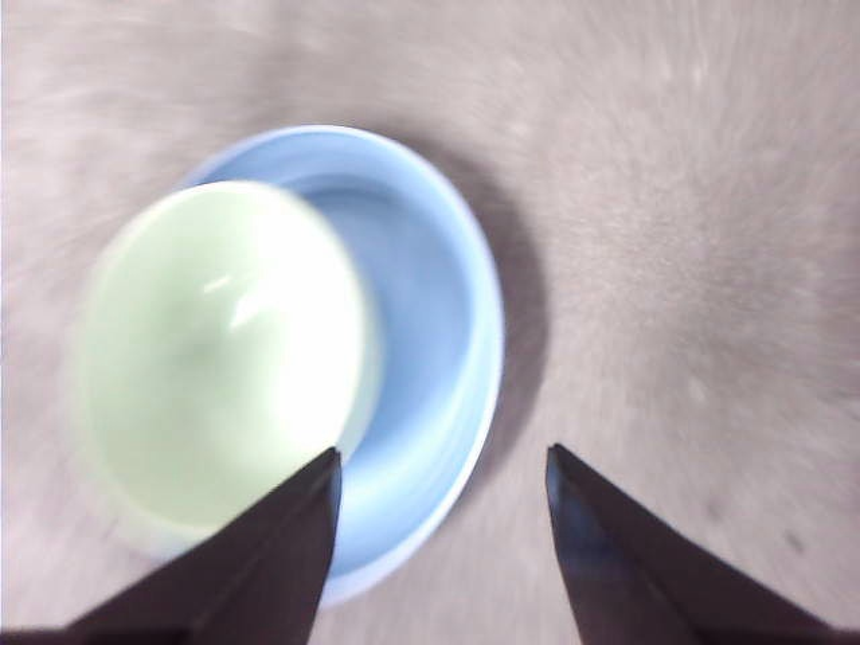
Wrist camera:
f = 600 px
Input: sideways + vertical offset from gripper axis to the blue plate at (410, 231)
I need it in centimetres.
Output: left: 1.4cm and up: 1.4cm
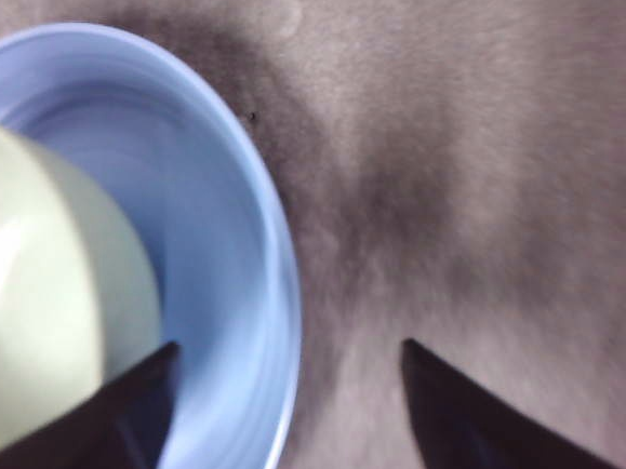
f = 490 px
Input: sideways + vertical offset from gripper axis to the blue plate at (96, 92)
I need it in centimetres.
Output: left: 7.6cm and up: 5.6cm
